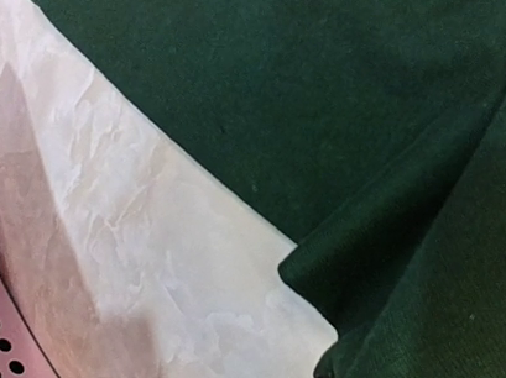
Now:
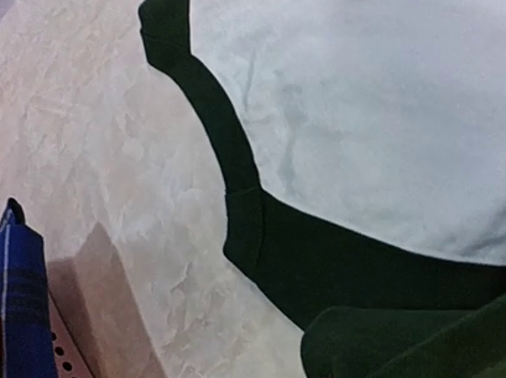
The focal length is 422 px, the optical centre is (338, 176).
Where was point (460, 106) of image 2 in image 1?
out of view
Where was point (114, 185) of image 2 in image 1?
[25, 9]
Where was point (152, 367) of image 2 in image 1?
[57, 237]
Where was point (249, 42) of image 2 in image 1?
out of view
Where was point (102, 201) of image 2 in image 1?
[11, 36]
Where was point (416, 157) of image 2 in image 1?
out of view
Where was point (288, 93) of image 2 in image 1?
out of view
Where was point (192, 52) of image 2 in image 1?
out of view
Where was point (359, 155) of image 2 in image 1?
out of view
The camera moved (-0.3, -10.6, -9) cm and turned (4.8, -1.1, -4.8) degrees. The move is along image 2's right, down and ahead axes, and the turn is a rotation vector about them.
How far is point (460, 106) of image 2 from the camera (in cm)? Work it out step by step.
In image 1: out of view, so can't triangulate
Estimated depth ≈ 20.9 cm
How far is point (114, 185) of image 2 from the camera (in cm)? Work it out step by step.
In image 1: (25, 9)
Lens distortion: too large to triangulate
Estimated depth ≈ 29.2 cm
